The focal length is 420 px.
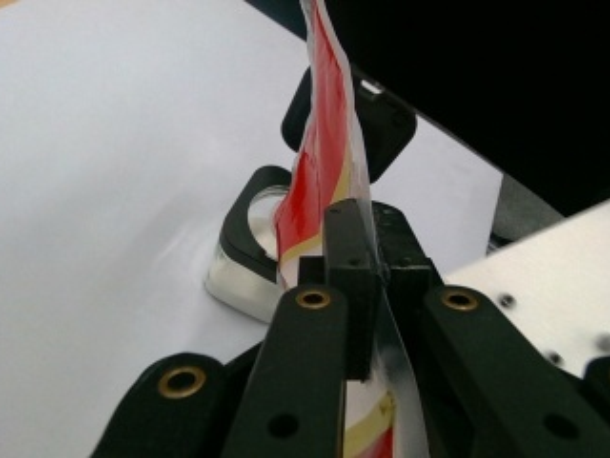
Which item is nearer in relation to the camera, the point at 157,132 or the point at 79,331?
the point at 79,331

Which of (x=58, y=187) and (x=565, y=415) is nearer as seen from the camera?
(x=565, y=415)

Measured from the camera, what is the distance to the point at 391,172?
439 mm

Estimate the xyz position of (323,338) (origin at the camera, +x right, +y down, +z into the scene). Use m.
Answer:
(0.003, 0.017, 0.065)

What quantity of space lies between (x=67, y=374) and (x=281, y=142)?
0.856ft

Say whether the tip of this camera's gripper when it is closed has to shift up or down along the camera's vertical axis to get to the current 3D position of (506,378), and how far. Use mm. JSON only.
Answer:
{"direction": "down", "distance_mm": 18}

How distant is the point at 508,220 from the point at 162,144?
145.6 centimetres

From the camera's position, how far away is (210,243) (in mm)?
328

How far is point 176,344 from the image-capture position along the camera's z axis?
282 millimetres

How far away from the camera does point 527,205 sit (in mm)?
1591

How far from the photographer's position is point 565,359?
118mm

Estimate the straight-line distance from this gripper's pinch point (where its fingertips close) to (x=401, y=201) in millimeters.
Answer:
326

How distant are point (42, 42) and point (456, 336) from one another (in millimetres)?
434

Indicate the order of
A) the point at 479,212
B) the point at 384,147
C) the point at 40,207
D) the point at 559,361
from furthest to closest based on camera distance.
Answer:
the point at 479,212, the point at 40,207, the point at 384,147, the point at 559,361

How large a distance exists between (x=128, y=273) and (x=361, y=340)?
0.250 meters

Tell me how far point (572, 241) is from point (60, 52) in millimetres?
415

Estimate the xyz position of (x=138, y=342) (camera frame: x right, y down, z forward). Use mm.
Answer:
(-109, 75, 275)

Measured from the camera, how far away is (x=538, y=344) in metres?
0.122

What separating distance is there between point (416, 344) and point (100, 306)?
0.834 feet

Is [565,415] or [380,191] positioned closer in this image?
[565,415]

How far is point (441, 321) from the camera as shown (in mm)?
67

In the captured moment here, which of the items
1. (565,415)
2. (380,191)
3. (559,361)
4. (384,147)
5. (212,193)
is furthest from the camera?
(380,191)

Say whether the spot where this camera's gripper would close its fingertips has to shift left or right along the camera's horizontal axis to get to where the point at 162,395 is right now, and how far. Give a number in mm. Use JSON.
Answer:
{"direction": "left", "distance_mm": 33}

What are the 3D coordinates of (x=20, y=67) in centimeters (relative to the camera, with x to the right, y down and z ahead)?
(-23.5, -13.3, 34.7)

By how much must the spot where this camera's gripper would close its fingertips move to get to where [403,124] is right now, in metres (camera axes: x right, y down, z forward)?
(0.044, -0.062, 0.127)

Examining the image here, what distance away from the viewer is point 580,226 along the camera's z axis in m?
0.138

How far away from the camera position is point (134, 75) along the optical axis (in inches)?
15.14
